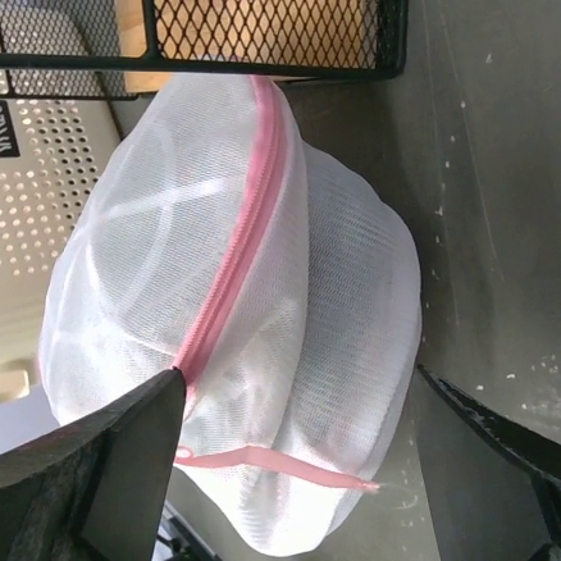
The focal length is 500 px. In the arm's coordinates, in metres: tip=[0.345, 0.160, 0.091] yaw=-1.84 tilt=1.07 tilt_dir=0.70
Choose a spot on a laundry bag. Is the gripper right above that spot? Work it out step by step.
Laundry bag: at (242, 276)
Spot straight below the gripper: (396, 349)
Offset right in the image ≈ -0.012 m
Offset up in the image ≈ 0.030 m
Image right, in the arm's axes = (cos(yaw), sin(yaw)) = (cos(-1.84), sin(-1.84)) = (-0.266, -0.964)
Image up, in the arm's axes = (-sin(yaw), cos(yaw)) = (0.964, -0.266)
Move = offset right · image right + offset up · image up = -0.012 · (-0.266, -0.964) + 0.030 · (0.964, -0.266) = (0.032, 0.004) m
Target = tip + move = (0.345, 0.160) + (0.032, 0.004) = (0.377, 0.164) m
Length of the move = √(0.032² + 0.004²) = 0.032 m
Lined up (within 0.02 m)? 0.032 ≥ 0.02, so no
